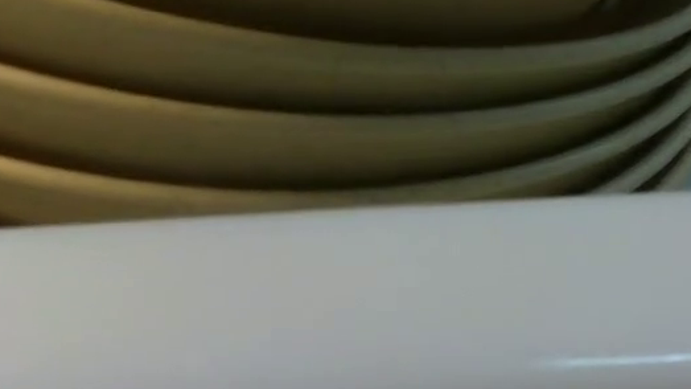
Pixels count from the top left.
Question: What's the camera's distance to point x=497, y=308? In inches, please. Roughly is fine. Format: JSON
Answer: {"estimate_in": 5}

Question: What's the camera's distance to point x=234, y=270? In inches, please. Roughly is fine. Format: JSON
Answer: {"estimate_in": 5}

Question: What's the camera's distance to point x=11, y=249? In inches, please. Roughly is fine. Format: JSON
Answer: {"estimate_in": 5}

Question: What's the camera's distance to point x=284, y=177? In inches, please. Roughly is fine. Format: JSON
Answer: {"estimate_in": 8}

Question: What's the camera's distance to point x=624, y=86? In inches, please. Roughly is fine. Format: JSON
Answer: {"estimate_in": 8}

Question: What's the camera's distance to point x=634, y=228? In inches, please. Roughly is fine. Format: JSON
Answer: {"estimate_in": 5}

